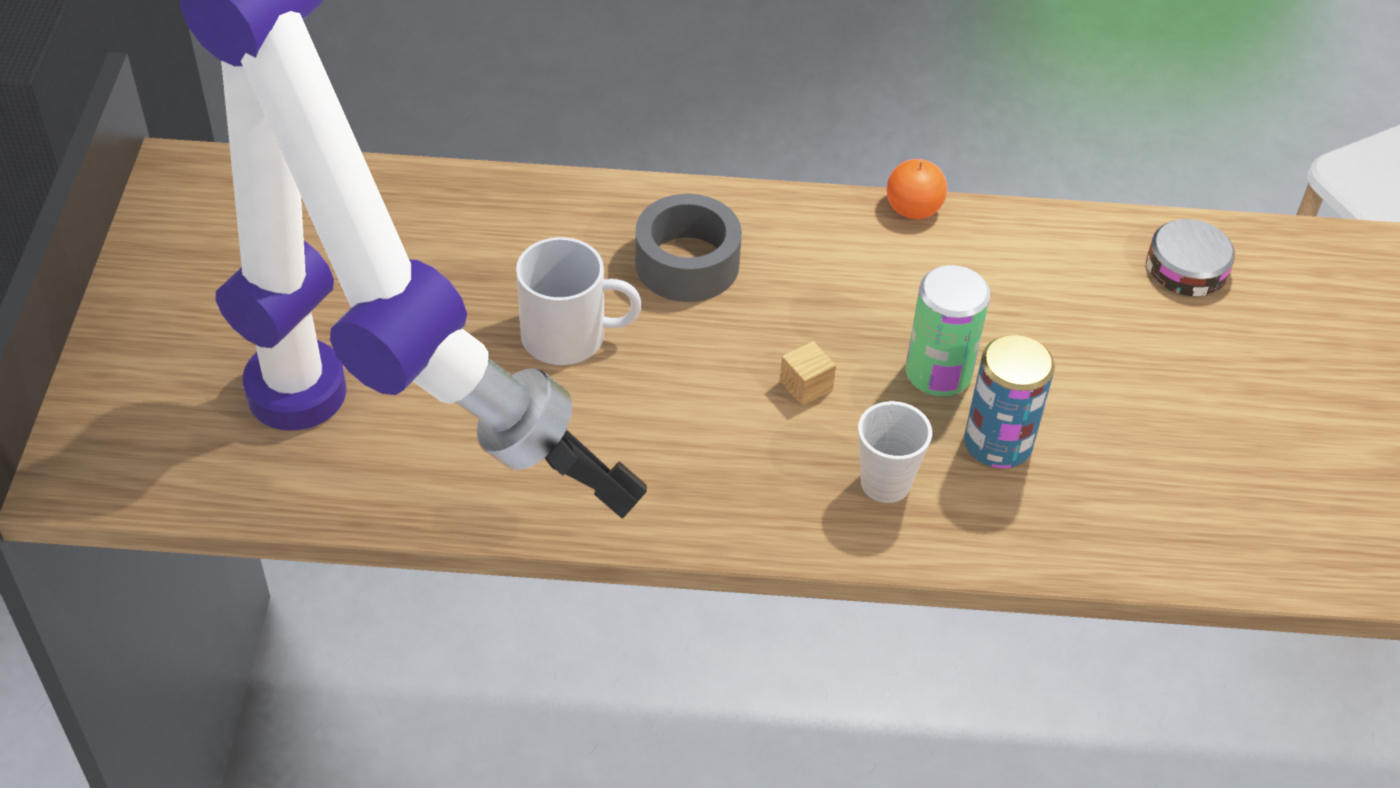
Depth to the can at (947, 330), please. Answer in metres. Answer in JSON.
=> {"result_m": 1.71}
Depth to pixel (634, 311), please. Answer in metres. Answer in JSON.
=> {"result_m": 1.78}
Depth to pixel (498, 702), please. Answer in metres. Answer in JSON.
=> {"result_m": 2.59}
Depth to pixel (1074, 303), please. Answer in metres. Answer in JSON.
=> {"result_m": 1.87}
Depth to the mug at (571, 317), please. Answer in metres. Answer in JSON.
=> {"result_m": 1.75}
